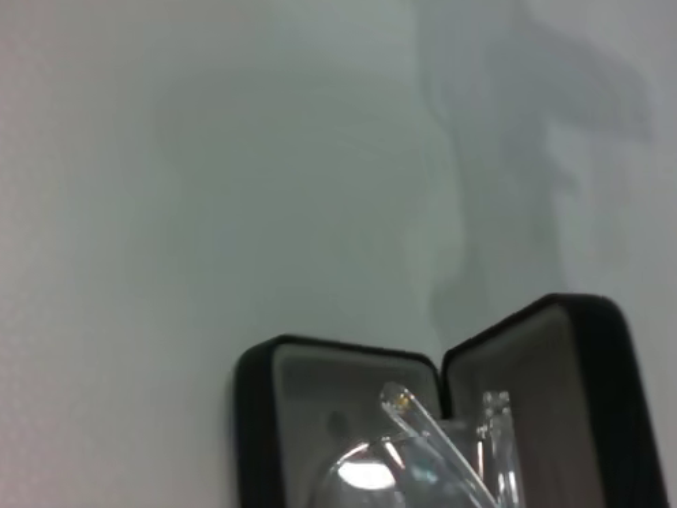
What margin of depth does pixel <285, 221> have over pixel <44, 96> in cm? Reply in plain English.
My estimate is 3.7 cm.

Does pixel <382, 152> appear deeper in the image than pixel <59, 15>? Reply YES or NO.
YES.

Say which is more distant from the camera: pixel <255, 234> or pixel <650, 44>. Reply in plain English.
That's pixel <650, 44>.

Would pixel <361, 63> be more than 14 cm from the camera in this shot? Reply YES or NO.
YES.

